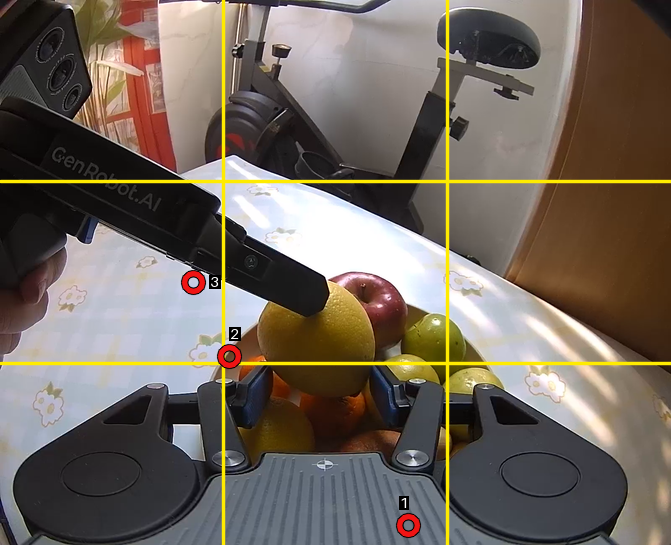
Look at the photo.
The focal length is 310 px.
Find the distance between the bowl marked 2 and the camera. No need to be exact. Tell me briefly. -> The camera is 21 centimetres from the bowl marked 2.
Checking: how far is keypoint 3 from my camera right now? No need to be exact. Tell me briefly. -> Approximately 30 centimetres.
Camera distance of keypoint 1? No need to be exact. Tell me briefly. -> Somewhere near 4 centimetres.
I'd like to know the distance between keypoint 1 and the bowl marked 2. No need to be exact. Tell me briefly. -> Estimated: 18 centimetres.
